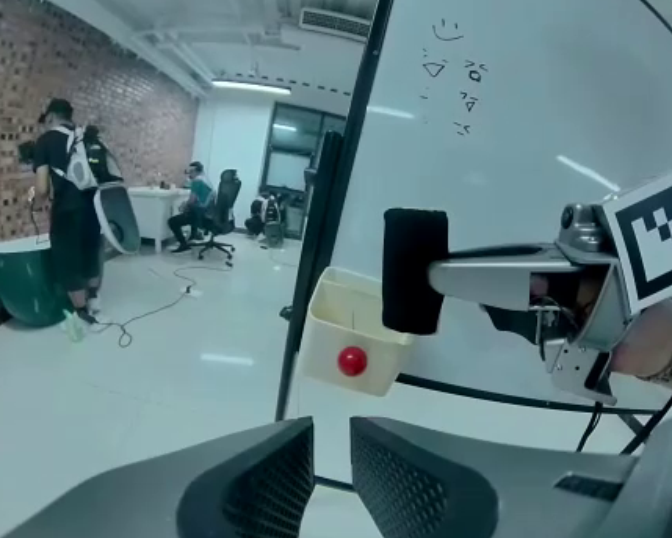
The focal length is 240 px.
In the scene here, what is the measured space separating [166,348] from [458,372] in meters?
1.657

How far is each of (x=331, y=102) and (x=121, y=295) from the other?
3.765 meters

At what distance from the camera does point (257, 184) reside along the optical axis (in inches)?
146.22

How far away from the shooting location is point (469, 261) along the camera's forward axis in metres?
0.162

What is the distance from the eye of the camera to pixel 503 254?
176mm

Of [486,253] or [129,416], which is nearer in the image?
[486,253]

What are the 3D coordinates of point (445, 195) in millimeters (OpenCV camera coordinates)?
(135, -93, 276)

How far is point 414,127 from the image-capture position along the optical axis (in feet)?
0.859

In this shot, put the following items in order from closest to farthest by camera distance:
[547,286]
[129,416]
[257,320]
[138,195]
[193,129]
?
[547,286] → [129,416] → [257,320] → [138,195] → [193,129]

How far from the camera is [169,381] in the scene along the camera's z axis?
107.3 cm

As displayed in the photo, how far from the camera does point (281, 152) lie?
11.894 feet

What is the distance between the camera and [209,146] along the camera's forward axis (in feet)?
11.788

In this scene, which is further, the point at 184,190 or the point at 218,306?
the point at 184,190

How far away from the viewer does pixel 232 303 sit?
2041mm

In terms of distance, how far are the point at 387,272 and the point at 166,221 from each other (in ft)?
11.722

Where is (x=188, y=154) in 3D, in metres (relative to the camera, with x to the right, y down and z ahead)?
(-2.545, -2.051, 3.628)

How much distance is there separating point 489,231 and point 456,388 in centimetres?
25.5

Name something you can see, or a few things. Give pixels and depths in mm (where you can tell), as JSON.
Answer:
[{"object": "whiteboard box", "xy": [339, 327]}, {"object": "eraser", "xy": [412, 269], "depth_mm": 182}]
